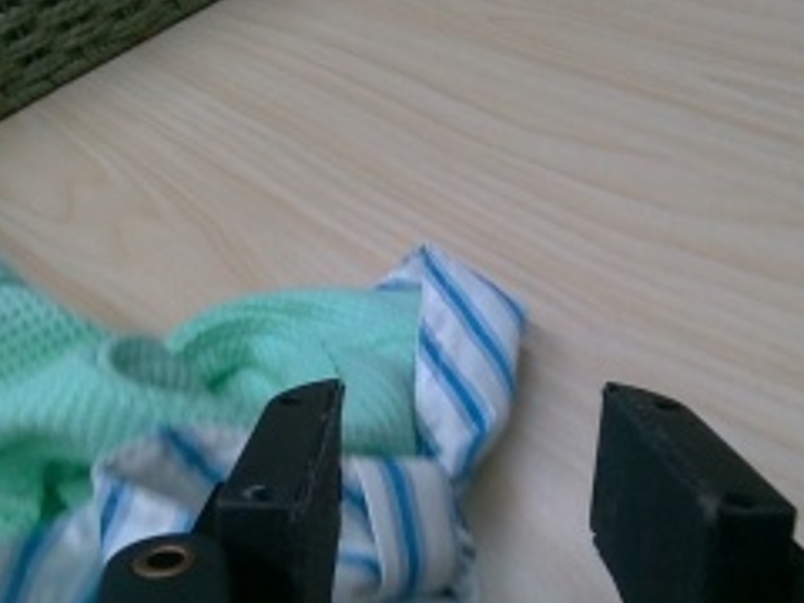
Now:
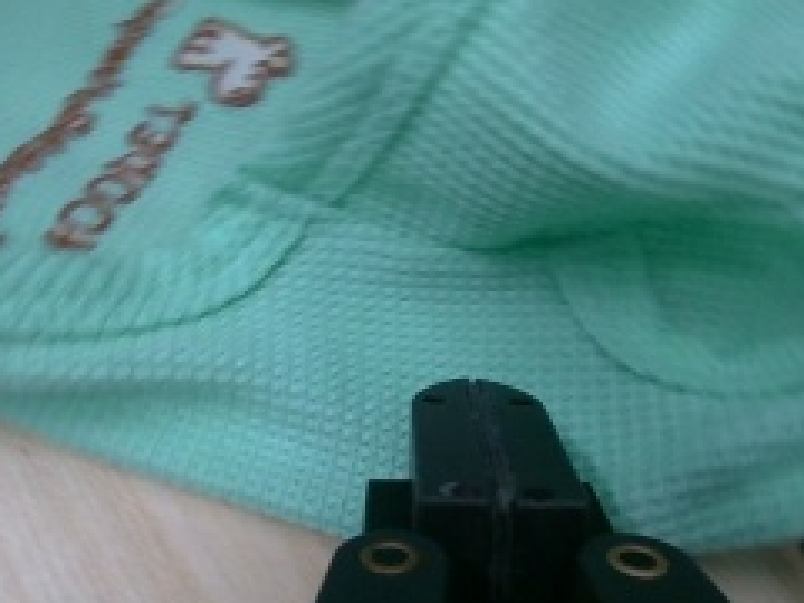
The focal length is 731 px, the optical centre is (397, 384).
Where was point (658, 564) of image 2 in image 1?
on the gripper
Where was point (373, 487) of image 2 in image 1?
on the gripper
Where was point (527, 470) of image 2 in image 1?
on the gripper
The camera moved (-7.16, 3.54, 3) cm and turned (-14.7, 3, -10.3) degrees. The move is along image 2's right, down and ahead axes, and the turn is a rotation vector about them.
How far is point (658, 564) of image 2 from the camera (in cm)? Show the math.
In image 1: it moves with the camera, so can't triangulate
Depth by eye ≈ 6.8 cm
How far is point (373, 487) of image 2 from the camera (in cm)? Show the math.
In image 1: it moves with the camera, so can't triangulate
Depth by eye ≈ 8.6 cm
